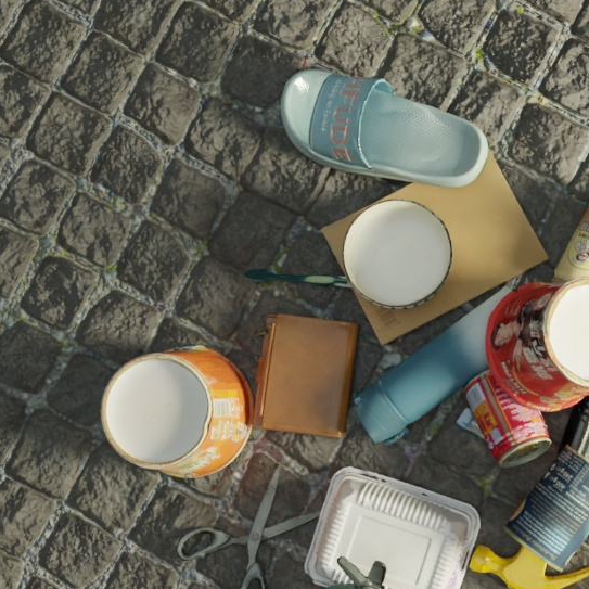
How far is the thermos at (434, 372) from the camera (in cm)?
108.8
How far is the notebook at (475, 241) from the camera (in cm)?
111.2
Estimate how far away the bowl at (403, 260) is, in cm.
107.2
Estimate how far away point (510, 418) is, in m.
1.032
